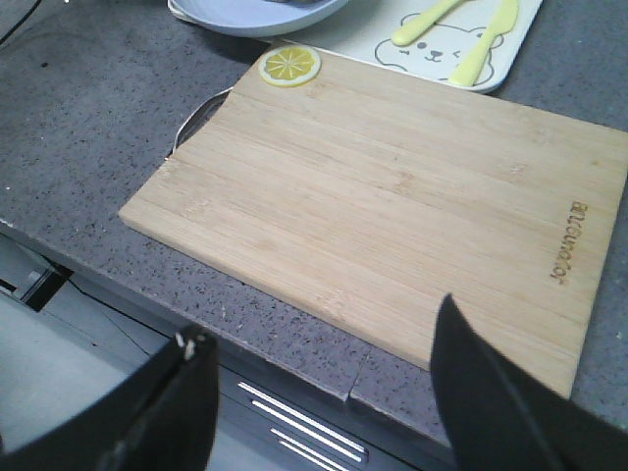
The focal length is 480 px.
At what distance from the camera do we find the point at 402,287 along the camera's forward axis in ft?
1.047

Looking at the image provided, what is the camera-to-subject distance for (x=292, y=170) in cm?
38.5

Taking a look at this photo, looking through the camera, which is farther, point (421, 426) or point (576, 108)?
point (576, 108)

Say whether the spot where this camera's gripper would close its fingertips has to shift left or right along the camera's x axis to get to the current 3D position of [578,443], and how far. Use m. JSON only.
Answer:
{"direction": "right", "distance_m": 0.033}

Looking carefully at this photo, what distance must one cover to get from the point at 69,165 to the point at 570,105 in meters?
0.442

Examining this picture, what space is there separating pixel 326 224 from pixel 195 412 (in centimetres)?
25.9

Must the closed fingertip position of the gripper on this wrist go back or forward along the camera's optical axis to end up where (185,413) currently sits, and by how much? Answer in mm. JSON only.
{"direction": "back", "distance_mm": 22}

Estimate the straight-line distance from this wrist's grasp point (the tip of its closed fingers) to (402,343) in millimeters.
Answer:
194

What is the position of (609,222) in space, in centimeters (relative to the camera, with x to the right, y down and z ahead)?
(20.5, -0.1, 33.4)

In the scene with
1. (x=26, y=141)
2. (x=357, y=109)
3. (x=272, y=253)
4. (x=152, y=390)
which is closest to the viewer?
(x=152, y=390)

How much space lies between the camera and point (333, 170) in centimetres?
38.1

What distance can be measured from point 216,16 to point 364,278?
1.177 ft

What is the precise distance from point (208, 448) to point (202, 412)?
0.011 metres

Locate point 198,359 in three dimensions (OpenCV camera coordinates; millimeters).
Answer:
(-23, 28, 101)

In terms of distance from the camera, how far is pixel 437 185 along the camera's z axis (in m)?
0.364

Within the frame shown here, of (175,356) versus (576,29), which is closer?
(175,356)

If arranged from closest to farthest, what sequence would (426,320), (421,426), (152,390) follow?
1. (152,390)
2. (421,426)
3. (426,320)

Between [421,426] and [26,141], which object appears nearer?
[421,426]

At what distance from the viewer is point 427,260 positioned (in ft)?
1.078

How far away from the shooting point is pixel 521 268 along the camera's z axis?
319mm

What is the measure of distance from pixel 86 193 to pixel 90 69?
172 mm

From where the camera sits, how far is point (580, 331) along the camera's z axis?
0.961 feet

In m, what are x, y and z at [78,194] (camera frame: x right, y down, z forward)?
(-0.195, -0.025, 0.408)

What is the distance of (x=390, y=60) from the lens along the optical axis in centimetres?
47.3

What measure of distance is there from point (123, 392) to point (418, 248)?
27.3 centimetres

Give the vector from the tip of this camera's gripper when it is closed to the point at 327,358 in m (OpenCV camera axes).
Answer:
(0.007, 0.055, 0.196)

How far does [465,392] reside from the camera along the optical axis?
9.3 centimetres
